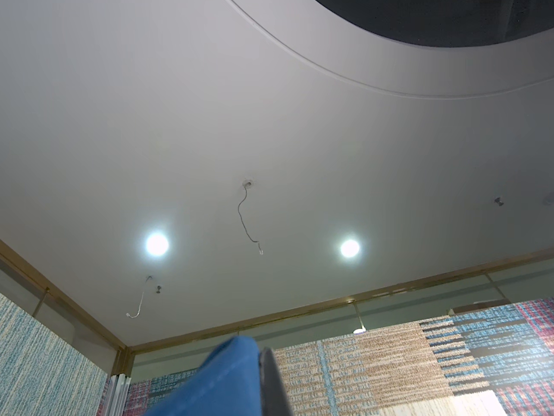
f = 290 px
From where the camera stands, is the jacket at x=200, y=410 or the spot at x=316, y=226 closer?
the jacket at x=200, y=410
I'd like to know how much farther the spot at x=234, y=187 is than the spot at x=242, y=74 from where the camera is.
roughly 0.39 m
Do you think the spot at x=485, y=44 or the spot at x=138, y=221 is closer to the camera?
the spot at x=485, y=44
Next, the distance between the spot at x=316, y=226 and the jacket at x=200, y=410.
roughly 2.00 m
